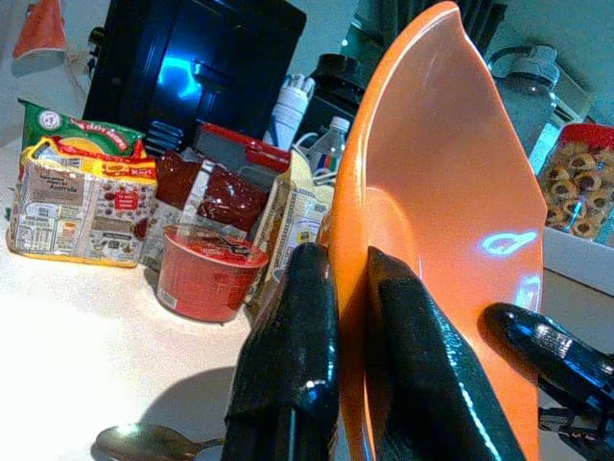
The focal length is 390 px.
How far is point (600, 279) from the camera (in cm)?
33.6
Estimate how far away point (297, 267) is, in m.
0.08
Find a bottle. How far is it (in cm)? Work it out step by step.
Pixel: (324, 154)
Opposite edges: (318, 175), (336, 116)
Size in pixels = √((336 − 318)² + (175 − 116)²) = 62 px
True size ≈ 9.9 cm
Depth = focal length × true size ÷ size in pixels = 390 × 9.9 ÷ 62 = 62.3 cm
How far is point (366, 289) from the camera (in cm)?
8.5
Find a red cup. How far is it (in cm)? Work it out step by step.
Pixel: (209, 268)
Opposite edges: (162, 261), (247, 289)
Size in pixels = √((247 − 162)² + (289 − 261)²) = 89 px
True size ≈ 10.4 cm
Depth = focal length × true size ÷ size in pixels = 390 × 10.4 ÷ 89 = 45.6 cm
